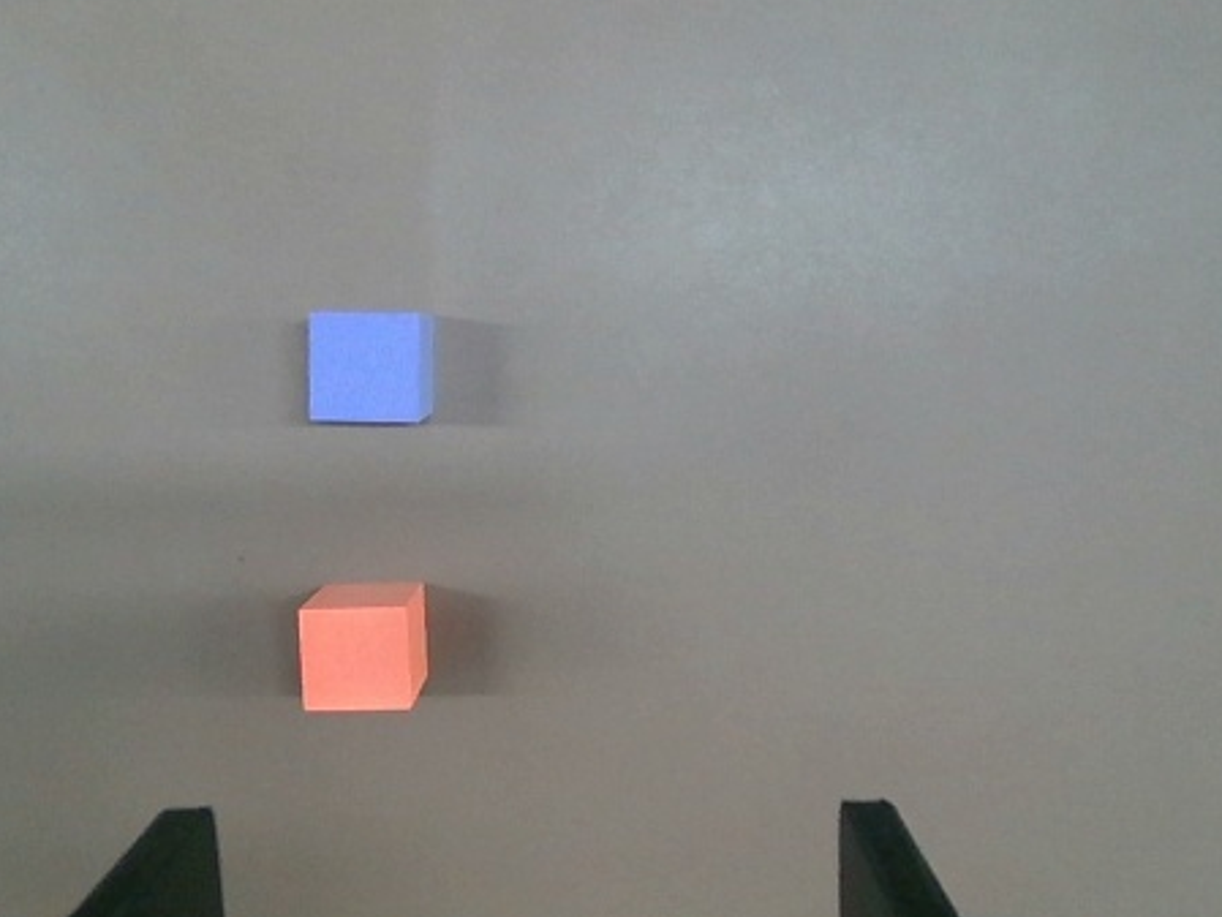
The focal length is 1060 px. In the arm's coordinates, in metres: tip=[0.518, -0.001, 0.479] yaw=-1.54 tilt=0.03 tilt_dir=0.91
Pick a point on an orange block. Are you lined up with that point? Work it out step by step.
Orange block: pixel (360, 632)
Where the gripper would land: (590, 459)
Offset right in the image ≈ -0.130 m
Offset up in the image ≈ -0.089 m
Image right, in the arm's axes = (cos(yaw), sin(yaw)) = (cos(-1.54), sin(-1.54)) = (0.031, -1.000)
Image up, in the arm's axes = (-sin(yaw), cos(yaw)) = (1.000, 0.031)
Move = offset right * image right + offset up * image up = -0.130 * (0.031, -1.000) + (-0.089) * (1.000, 0.031) = (-0.093, 0.127) m
Target = tip + move = (0.518, -0.001) + (-0.093, 0.127) = (0.425, 0.126) m
Distance to move = sqrt((-0.093)^2 + 0.127^2) = 0.157 m
Lined up (within 0.02 m)? 0.157 >= 0.02, so no
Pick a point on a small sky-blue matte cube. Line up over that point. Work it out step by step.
Small sky-blue matte cube: pixel (371, 360)
Where the gripper would land: (590, 459)
Offset right in the image ≈ -0.116 m
Offset up in the image ≈ 0.064 m
Image right, in the arm's axes = (cos(yaw), sin(yaw)) = (cos(-1.54), sin(-1.54)) = (0.031, -1.000)
Image up, in the arm's axes = (-sin(yaw), cos(yaw)) = (1.000, 0.031)
Move = offset right * image right + offset up * image up = -0.116 * (0.031, -1.000) + 0.064 * (1.000, 0.031) = (0.060, 0.118) m
Target = tip + move = (0.518, -0.001) + (0.060, 0.118) = (0.578, 0.117) m
Distance to move = sqrt(0.060^2 + 0.118^2) = 0.132 m
Lined up before moving (within 0.02 m)? 0.132 >= 0.02, so no
